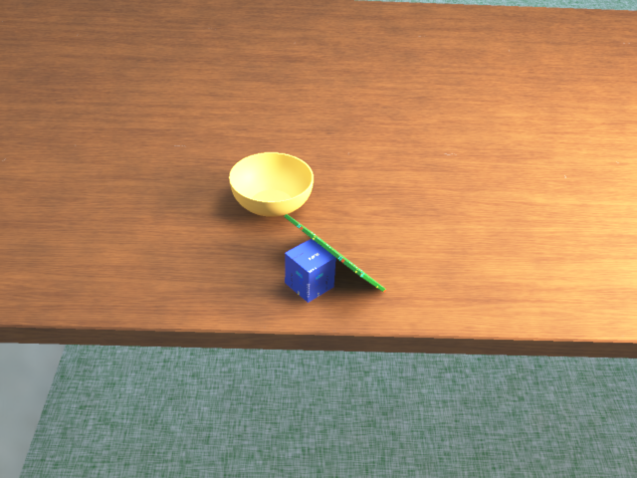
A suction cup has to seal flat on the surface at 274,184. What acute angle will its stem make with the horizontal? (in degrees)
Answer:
53
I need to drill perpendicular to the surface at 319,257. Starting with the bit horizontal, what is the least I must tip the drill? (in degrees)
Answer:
90
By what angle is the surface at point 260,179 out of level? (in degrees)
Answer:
46
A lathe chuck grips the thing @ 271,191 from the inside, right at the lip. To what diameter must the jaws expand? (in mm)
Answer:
103
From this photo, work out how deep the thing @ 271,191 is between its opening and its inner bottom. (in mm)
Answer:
42
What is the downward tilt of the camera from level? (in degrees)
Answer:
41
